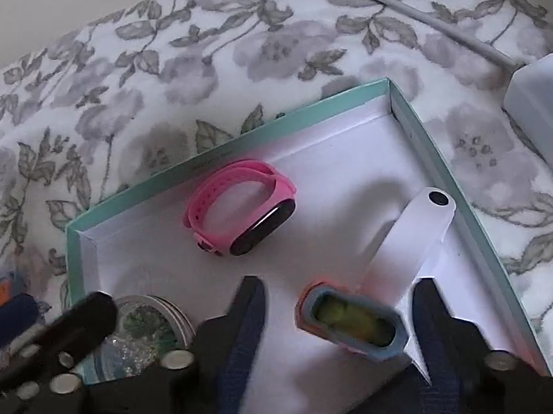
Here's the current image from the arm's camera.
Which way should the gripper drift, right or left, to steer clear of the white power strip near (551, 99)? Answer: left
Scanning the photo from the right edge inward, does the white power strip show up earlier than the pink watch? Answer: yes
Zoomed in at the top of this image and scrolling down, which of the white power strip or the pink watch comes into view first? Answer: the white power strip
